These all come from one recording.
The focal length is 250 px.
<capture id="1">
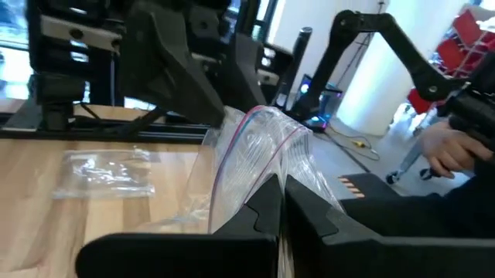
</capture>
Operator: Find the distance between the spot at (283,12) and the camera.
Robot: About 109.8in
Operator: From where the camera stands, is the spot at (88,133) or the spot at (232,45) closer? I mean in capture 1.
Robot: The spot at (232,45)
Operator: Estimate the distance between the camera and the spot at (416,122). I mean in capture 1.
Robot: About 134.4in
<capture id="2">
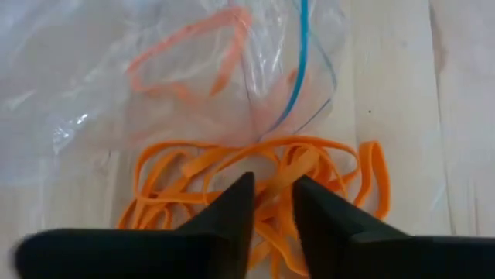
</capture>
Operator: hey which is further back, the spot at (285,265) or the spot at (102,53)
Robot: The spot at (102,53)
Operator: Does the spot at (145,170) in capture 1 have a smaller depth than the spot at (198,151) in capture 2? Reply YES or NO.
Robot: NO
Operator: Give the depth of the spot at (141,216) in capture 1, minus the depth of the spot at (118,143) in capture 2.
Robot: 11.7in
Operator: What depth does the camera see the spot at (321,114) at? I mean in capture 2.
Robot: About 5.2in
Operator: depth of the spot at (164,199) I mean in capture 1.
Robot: About 18.9in
